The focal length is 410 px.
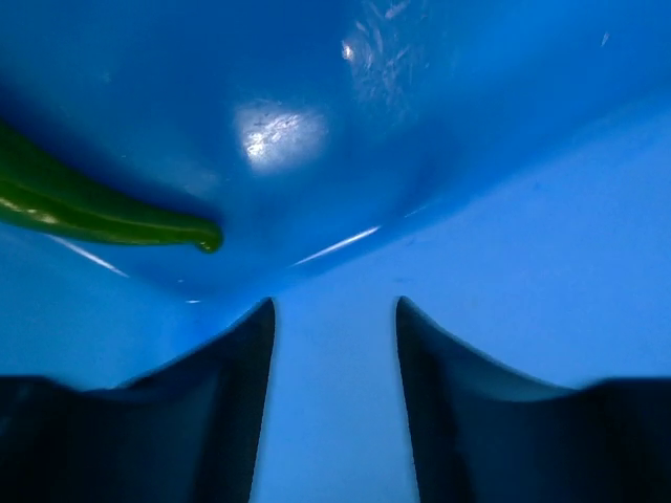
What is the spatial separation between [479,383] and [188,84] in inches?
3.71

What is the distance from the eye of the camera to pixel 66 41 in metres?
0.09

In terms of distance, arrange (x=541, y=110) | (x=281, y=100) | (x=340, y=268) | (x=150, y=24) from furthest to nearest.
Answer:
(x=340, y=268) > (x=541, y=110) > (x=281, y=100) > (x=150, y=24)

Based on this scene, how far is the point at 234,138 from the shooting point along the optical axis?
116 mm

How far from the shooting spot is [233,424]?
0.239 feet

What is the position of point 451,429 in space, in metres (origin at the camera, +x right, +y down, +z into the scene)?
(0.017, 0.026, 0.059)

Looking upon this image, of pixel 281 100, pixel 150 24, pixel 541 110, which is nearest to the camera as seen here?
pixel 150 24

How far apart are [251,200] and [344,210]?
0.03 metres

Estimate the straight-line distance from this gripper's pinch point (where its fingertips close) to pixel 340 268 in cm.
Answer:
2.0

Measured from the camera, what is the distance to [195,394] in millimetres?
66

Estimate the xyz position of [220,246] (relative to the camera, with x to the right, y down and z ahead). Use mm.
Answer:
(-42, -1, 149)

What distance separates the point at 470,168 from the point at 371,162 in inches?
1.48

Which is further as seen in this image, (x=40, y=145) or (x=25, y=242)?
(x=25, y=242)

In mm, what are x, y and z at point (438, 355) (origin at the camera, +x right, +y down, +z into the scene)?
(23, 24, 90)

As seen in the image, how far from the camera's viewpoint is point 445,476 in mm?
70

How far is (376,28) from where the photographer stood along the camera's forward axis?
0.329 ft

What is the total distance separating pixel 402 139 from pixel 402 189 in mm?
22

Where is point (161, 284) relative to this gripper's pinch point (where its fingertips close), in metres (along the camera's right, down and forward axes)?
(-0.067, -0.004, 0.012)

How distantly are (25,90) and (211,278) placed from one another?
0.09 metres

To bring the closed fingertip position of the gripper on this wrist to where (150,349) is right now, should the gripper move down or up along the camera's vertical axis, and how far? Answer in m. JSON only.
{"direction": "down", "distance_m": 0.023}

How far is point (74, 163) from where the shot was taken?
112 mm

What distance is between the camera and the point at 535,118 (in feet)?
0.44

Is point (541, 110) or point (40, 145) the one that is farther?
point (541, 110)

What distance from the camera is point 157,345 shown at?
6.60 inches

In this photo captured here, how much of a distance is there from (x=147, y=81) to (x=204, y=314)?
0.341ft

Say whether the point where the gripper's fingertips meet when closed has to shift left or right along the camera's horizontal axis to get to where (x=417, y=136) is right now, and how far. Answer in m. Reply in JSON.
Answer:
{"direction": "right", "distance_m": 0.028}

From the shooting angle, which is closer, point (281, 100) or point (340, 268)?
point (281, 100)
